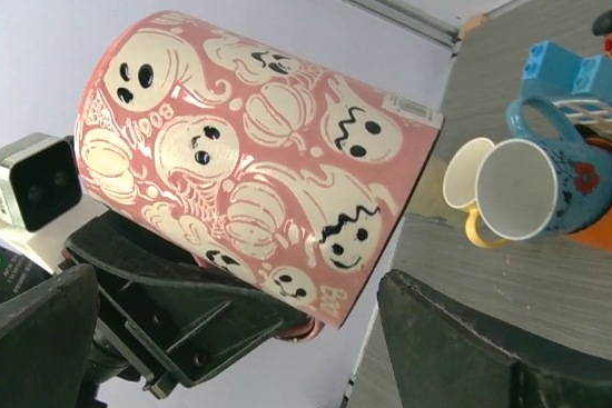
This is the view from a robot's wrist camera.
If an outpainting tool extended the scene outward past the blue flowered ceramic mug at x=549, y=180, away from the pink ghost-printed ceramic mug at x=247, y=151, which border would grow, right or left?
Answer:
right
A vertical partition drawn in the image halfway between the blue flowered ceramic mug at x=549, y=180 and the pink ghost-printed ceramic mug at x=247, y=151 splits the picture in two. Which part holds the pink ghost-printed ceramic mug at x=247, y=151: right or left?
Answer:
left
